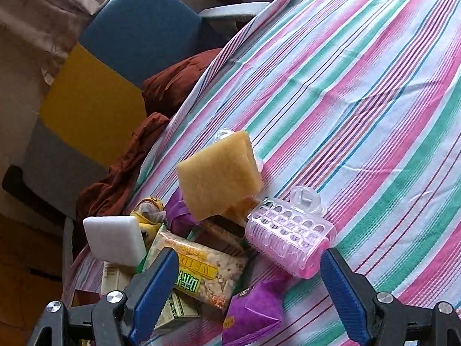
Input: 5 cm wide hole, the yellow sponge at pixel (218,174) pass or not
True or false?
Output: false
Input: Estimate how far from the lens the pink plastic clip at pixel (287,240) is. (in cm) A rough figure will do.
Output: 16 cm
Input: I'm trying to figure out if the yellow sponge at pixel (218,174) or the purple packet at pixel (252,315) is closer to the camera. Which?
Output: the purple packet
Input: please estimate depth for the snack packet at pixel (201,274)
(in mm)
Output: 193 mm
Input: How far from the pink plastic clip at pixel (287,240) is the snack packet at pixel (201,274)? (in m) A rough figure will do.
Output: 0.09 m
